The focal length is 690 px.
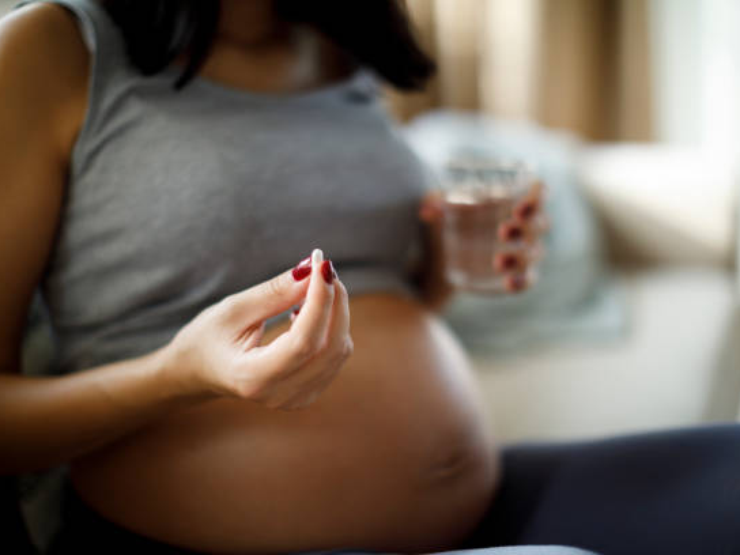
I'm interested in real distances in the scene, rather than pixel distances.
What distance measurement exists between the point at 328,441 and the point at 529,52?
2151mm

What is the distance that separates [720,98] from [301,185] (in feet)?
6.79

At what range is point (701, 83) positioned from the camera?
2387mm

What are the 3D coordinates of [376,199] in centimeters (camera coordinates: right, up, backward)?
(1, 9, -80)

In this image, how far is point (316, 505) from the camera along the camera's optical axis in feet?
2.14

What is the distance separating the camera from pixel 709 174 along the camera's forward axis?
5.66 ft

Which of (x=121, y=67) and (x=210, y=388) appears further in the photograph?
(x=121, y=67)

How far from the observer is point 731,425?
2.33 ft

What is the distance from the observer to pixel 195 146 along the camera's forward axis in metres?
0.69

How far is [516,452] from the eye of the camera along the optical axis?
0.87 meters

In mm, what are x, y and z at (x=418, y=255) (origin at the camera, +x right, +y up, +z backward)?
(73, 34, -1044)

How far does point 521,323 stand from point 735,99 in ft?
4.08

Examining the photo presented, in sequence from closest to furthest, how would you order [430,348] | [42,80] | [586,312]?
[42,80]
[430,348]
[586,312]

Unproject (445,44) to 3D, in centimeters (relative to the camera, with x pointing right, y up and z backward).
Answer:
(27, 83, -246)

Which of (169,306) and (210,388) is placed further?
(169,306)

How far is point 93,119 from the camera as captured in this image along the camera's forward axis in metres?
0.67

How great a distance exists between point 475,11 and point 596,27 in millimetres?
477

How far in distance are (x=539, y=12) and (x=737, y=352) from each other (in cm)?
150

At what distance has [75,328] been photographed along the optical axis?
2.35ft

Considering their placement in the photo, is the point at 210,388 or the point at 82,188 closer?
the point at 210,388

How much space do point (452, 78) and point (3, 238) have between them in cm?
211

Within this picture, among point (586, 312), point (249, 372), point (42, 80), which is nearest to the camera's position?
point (249, 372)

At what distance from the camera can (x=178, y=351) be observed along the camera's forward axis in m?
0.57
